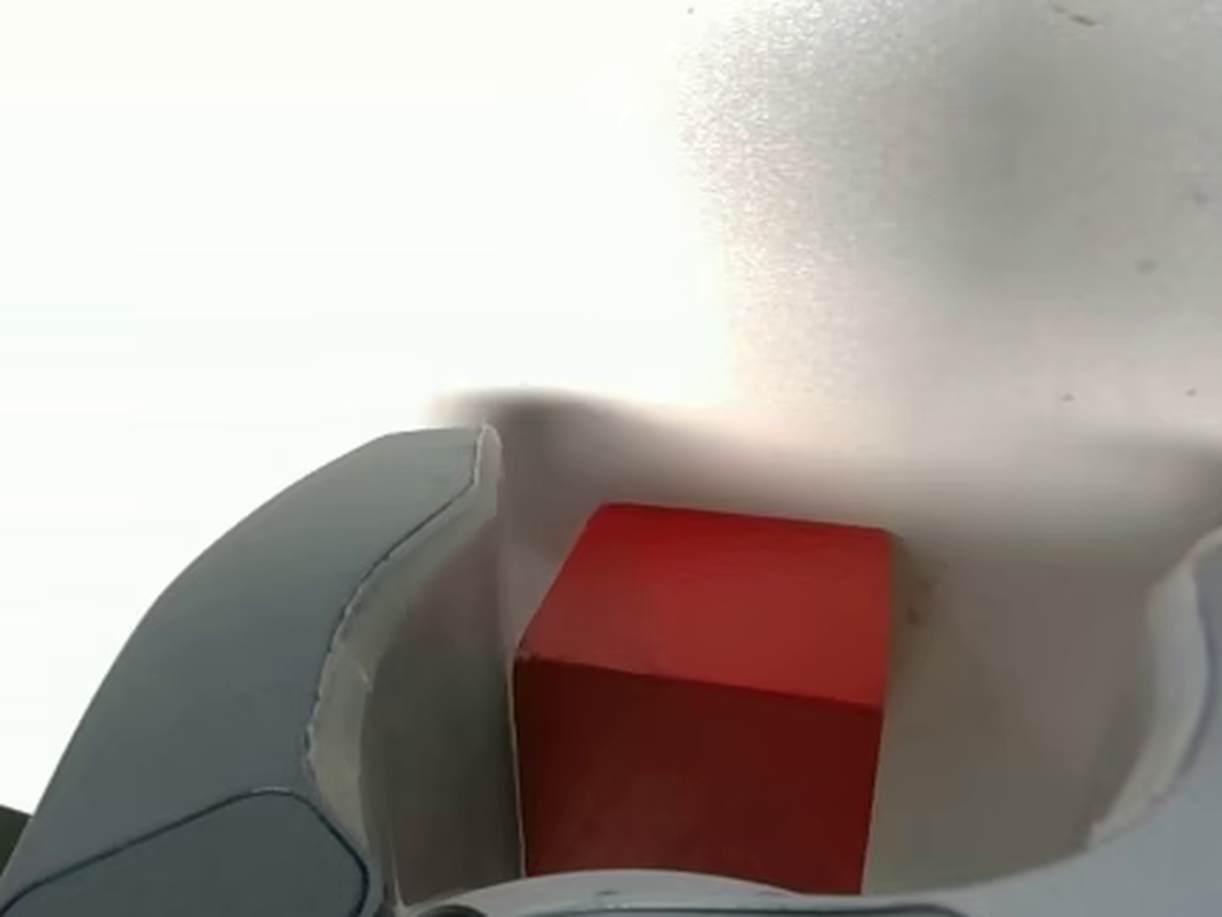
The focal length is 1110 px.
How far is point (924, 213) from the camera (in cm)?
12.5
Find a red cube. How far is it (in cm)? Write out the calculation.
Pixel: (701, 664)
Edges: (513, 684), (882, 710)
Size in pixels = √((882 - 513)² + (710 - 684)²) = 370 px
Actual size ≈ 3.9 cm
Distance from the camera = focal length × actual size / size in pixels = 1110 × 3.9 / 370 = 11.7 cm
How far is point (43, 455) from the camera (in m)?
0.185
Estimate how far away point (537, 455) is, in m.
0.156
